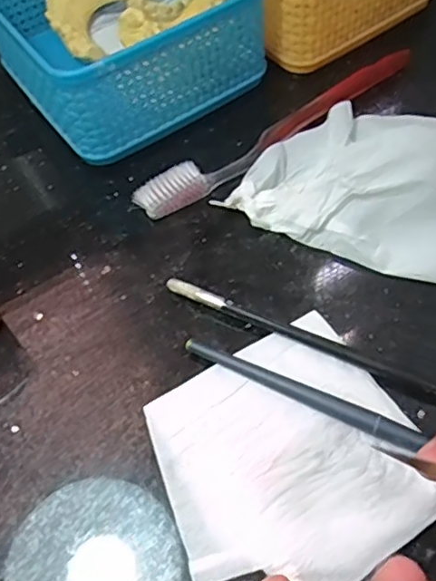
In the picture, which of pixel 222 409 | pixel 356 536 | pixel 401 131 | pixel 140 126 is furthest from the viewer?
pixel 140 126

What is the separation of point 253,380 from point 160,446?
0.150 ft

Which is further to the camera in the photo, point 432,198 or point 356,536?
point 432,198

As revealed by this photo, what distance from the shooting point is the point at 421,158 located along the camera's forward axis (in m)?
0.268

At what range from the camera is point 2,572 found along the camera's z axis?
0.227 m

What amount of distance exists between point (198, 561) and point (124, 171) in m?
0.198

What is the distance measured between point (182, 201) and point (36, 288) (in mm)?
83

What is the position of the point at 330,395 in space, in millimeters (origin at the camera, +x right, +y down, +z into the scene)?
(46, 42, 244)

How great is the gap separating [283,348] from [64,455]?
99 millimetres

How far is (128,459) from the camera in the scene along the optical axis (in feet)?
0.801

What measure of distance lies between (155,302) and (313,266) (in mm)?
77

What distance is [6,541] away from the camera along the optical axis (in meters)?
0.232

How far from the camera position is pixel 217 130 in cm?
33.5

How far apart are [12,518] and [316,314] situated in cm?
14.7

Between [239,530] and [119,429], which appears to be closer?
[239,530]

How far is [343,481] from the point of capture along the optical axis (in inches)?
9.04

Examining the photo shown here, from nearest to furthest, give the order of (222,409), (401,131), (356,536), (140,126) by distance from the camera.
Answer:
(356,536), (222,409), (401,131), (140,126)

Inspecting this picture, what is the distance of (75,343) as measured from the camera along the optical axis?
0.897 feet

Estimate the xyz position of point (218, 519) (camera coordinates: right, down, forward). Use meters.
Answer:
(0.001, 0.084, 0.226)

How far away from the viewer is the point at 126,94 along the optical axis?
0.990 feet

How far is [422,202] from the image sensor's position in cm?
27.1

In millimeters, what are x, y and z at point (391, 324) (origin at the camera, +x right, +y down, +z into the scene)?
(77, 15, 265)

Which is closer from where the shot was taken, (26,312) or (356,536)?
(356,536)
